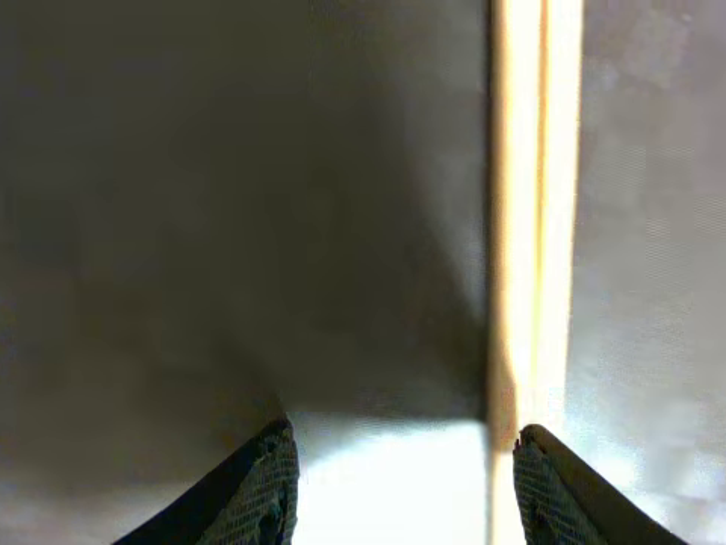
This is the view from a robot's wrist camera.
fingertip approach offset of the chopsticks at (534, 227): 2 cm.
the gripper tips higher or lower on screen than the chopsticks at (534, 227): Lower.
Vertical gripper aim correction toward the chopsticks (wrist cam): Up.
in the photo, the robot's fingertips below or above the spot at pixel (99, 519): Above.
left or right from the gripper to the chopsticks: Right.
